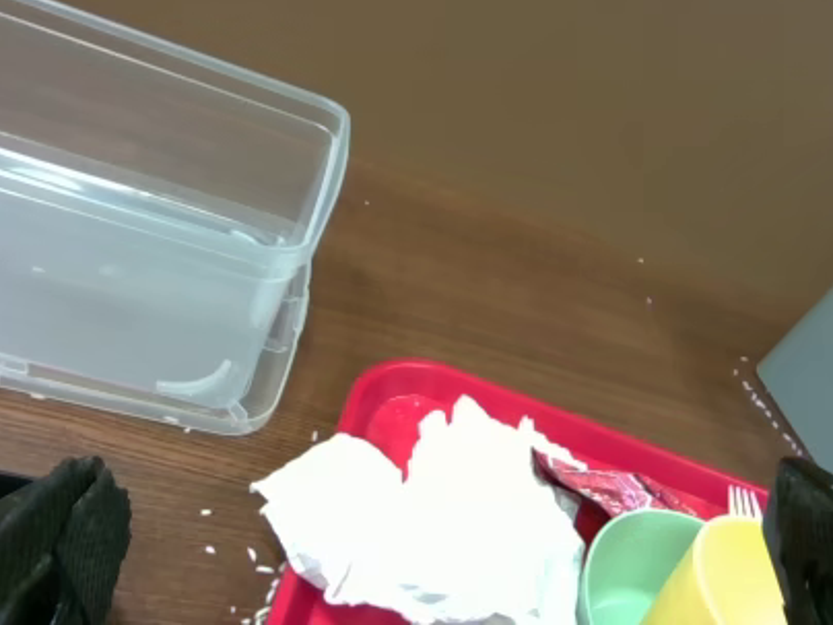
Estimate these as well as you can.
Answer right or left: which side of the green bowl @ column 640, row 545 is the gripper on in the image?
Left.
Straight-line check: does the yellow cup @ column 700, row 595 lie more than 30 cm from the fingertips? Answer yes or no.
No.
